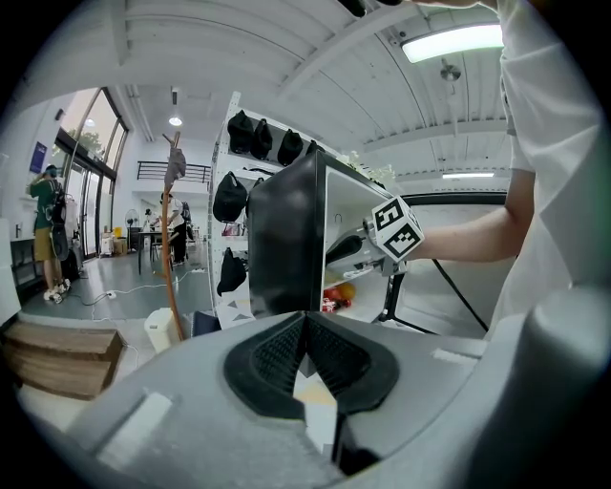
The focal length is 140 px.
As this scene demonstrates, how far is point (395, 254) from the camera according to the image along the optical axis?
22.4 centimetres

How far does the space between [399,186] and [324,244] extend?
16.026 ft

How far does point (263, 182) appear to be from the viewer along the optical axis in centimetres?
37.2

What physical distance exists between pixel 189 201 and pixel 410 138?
5.866 m

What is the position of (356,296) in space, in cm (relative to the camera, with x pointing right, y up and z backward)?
(21.7, -23.8, -59.4)

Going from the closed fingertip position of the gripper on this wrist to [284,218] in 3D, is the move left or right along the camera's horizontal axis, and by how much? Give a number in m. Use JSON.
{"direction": "left", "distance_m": 0.056}

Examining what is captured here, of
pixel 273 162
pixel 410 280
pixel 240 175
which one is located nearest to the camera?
pixel 410 280

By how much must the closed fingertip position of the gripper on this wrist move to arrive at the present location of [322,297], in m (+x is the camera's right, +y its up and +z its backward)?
(0.020, -0.047, -0.143)

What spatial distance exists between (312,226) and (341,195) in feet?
0.725

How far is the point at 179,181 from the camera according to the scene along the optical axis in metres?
3.699

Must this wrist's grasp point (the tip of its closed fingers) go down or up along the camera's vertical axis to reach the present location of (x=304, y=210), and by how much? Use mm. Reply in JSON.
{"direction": "up", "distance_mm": 108}

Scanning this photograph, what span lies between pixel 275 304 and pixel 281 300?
0.122ft

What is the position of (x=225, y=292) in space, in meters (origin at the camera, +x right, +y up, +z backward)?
(-0.447, -0.277, -0.709)

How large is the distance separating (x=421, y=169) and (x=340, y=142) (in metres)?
2.466

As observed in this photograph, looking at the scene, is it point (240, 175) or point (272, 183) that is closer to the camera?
point (272, 183)

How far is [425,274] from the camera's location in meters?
0.387

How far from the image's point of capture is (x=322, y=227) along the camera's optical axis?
0.772ft

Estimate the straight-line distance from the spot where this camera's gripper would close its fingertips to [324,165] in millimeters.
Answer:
218

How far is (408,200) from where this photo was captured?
0.425 meters

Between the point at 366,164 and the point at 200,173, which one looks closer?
the point at 366,164

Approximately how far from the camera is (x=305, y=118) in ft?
5.730

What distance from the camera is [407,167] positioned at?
3051mm

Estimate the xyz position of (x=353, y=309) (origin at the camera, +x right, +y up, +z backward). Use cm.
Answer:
(18.0, -26.1, -51.3)

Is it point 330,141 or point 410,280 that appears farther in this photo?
point 330,141

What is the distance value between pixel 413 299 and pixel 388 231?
38.0 centimetres

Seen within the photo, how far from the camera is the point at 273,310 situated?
35.7 cm

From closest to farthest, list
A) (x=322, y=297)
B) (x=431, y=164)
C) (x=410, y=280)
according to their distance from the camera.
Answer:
(x=322, y=297), (x=410, y=280), (x=431, y=164)
